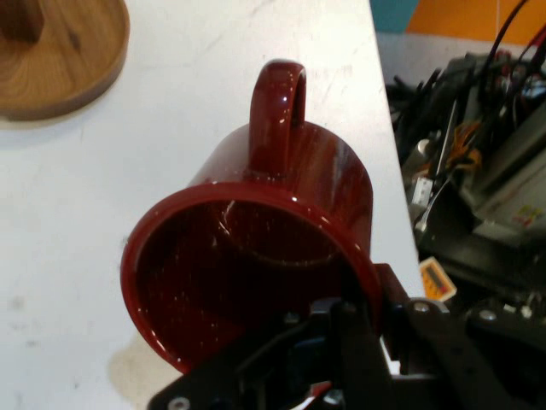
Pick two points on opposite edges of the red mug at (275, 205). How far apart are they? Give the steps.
Physical size ~ 8.9 cm
Endpoints: (129, 240), (369, 183)
Size in pixels = sqrt((369 - 129)**2 + (240 - 183)**2) = 247 px
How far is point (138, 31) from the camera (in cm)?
40.3
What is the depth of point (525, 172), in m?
0.604
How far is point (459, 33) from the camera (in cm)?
117.9
